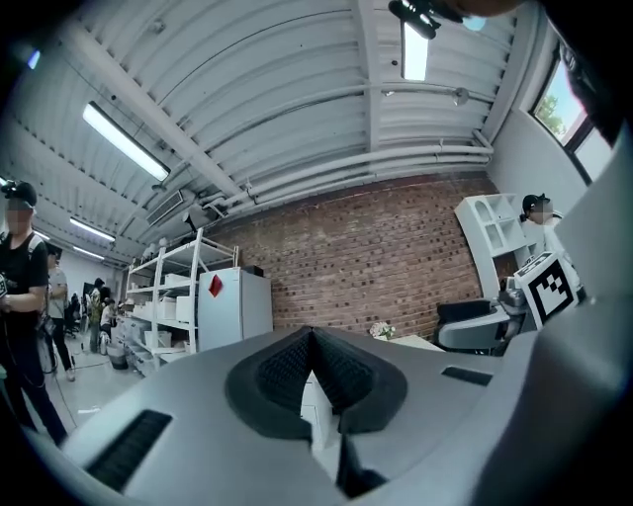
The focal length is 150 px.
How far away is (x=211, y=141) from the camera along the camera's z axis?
4.225ft

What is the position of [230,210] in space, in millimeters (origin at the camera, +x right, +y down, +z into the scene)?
(-1200, -621, 1940)

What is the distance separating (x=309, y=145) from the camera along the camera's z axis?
5.334ft

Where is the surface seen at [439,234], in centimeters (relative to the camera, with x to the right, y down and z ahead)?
(143.0, -22.8, 144.1)

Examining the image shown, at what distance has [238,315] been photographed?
1.050m

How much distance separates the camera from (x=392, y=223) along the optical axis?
1.610 m

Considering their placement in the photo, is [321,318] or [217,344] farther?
[321,318]

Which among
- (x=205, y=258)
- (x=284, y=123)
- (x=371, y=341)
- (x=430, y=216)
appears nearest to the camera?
(x=371, y=341)

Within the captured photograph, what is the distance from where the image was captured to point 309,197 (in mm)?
2000

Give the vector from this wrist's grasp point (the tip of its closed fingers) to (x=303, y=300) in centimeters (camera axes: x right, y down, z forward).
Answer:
(-14.0, 45.1, 147.8)

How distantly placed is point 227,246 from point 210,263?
38.5cm

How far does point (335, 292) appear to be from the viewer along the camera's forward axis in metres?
1.534

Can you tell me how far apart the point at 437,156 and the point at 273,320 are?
9.293 feet

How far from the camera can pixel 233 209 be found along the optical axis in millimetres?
1926

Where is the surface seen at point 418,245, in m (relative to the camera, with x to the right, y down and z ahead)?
(1.138, -0.098, 1.467)

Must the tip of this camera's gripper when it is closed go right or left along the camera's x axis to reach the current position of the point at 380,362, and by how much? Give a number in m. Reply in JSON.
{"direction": "right", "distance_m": 0.021}

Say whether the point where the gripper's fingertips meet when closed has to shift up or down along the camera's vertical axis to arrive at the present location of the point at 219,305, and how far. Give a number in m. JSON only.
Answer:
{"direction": "down", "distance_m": 0.383}

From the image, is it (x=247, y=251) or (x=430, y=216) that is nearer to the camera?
(x=430, y=216)

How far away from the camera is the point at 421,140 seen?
152.3 centimetres

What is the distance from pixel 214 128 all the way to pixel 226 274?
62.96 inches

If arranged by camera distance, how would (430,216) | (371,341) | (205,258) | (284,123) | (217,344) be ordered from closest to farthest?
1. (371,341)
2. (217,344)
3. (284,123)
4. (430,216)
5. (205,258)

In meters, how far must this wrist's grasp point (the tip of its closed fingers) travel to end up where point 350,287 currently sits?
1.476

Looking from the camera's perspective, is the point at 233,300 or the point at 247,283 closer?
the point at 233,300

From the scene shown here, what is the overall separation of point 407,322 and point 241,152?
8.792 feet

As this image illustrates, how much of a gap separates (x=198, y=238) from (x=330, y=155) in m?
1.896

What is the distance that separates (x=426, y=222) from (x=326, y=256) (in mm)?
1253

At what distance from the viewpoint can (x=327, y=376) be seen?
8.6 cm
